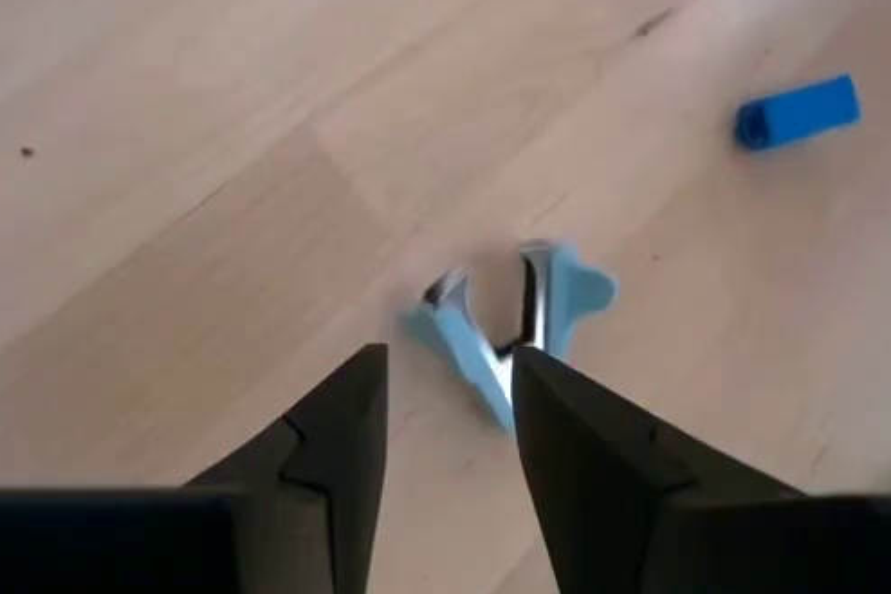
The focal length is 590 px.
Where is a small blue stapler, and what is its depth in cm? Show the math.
Location: (796, 112)
Opposite edges: (789, 91), (802, 139)
Size in pixels = √((802 - 789)² + (139 - 91)²) = 50 px
Physical size ≈ 1.7 cm
Depth = focal length · physical size / size in pixels = 590 · 1.7 / 50 = 20.1 cm
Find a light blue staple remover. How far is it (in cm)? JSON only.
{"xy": [561, 293], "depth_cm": 17.5}
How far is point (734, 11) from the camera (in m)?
0.213
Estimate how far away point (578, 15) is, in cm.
19.2
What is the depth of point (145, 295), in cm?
14.7
